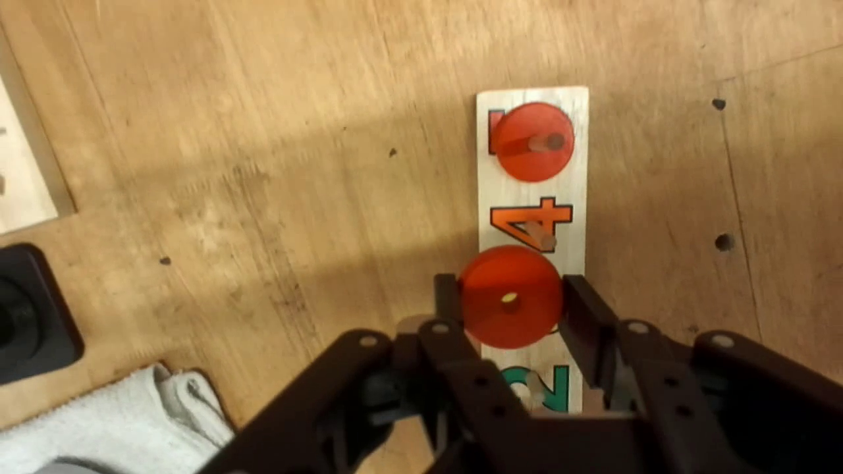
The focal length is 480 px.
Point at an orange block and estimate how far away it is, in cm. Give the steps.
Position in the image: (506, 274)
Opposite edges: (506, 245), (516, 348)
Apparent size = sqrt((516 - 506)^2 + (348 - 245)^2) = 103 px
Real size ≈ 3.6 cm
Distance from the camera = focal length * real size / apparent size = 480 * 3.6 / 103 = 16.8 cm
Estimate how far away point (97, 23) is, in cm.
25.0
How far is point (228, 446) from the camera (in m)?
0.086
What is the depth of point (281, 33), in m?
0.244
